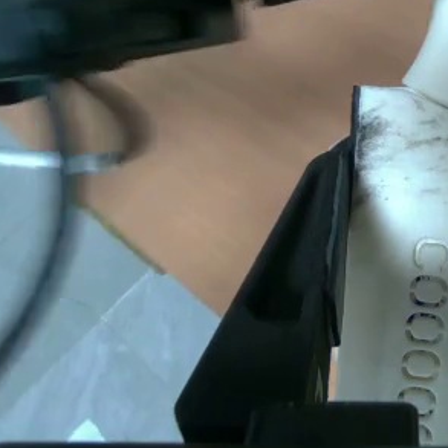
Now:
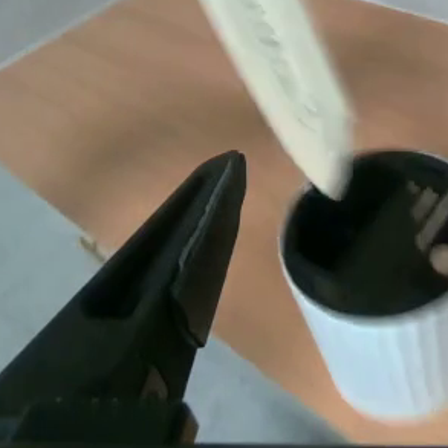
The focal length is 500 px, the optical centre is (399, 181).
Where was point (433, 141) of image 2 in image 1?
out of view
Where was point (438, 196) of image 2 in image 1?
out of view
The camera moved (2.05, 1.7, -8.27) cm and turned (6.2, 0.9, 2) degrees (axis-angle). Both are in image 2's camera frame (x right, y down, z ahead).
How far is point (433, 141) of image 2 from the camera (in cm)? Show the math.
Same point in image 1: out of view, so can't triangulate
Estimated depth ~ 66.3 cm
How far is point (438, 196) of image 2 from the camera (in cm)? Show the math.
Same point in image 1: out of view, so can't triangulate
Estimated depth ~ 35.5 cm
